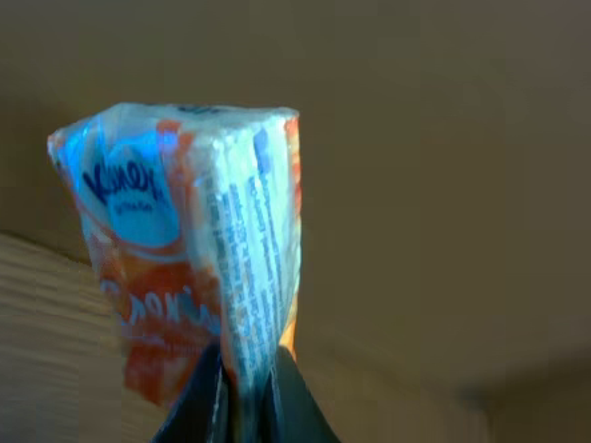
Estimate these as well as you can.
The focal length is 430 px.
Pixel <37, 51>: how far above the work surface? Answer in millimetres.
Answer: 107
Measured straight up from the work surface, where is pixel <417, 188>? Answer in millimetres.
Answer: 169
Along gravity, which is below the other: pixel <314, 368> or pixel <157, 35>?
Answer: pixel <314, 368>
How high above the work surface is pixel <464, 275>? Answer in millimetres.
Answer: 144
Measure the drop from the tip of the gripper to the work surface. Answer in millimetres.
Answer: 162
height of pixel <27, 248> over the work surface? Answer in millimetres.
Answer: 0
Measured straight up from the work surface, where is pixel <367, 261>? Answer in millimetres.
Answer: 107
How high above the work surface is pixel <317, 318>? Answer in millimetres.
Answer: 31
